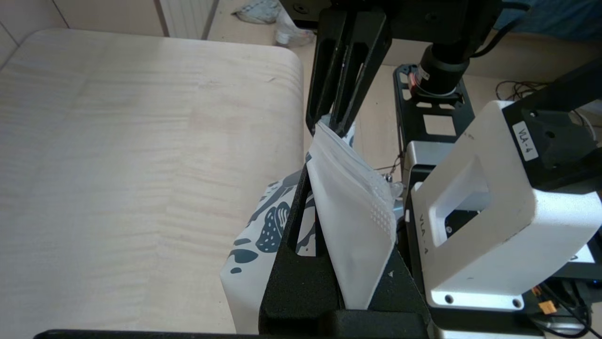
What's the depth to the spot at [280, 29] (inches)? Roughly is fine. Just the number. 62
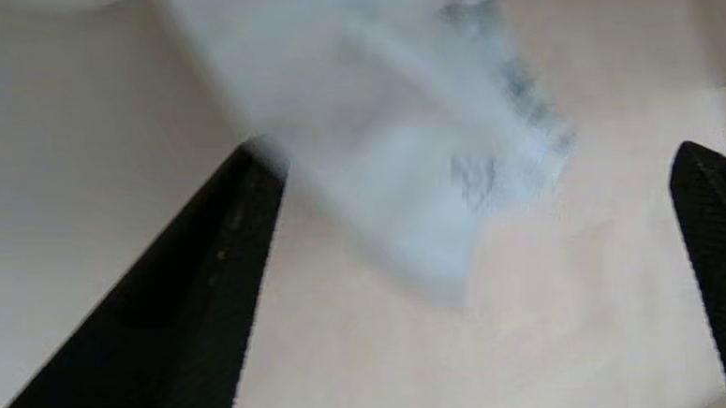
What's the depth to the spot at [508, 275] (inches)? Roughly is fine. Just the number. 12
